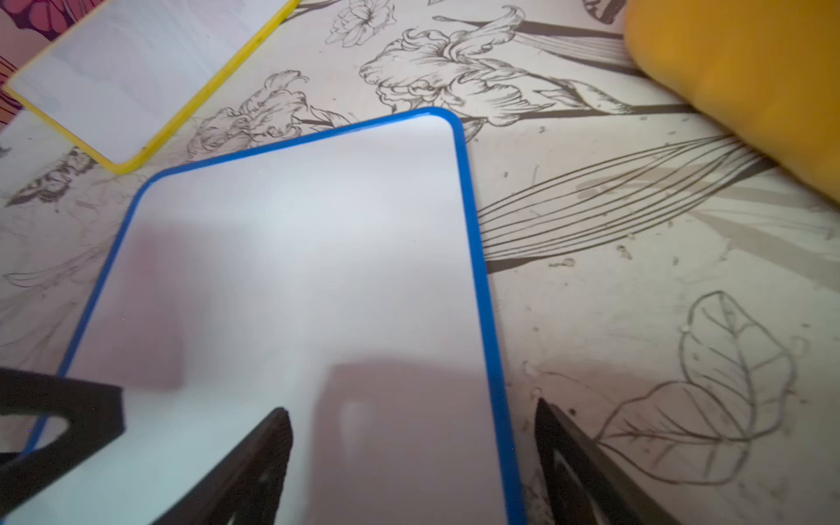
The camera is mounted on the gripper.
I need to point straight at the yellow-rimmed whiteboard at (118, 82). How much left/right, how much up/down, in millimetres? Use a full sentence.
To aim the arm at the yellow-rimmed whiteboard at (118, 82), jog it 272 mm to the left and 101 mm up.
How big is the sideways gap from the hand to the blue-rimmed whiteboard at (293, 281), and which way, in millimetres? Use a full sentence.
For the fingers to line up with the blue-rimmed whiteboard at (293, 281), the hand should shift 60 mm to the left.
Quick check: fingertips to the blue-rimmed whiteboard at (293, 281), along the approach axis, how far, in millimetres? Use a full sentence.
The forward offset of the blue-rimmed whiteboard at (293, 281) from the gripper's fingertips along the gripper's pointing direction is 61 mm.
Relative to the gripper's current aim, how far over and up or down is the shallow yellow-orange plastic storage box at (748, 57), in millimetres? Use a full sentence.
Centering the claw on the shallow yellow-orange plastic storage box at (748, 57) means moving it 112 mm to the right and 100 mm up.
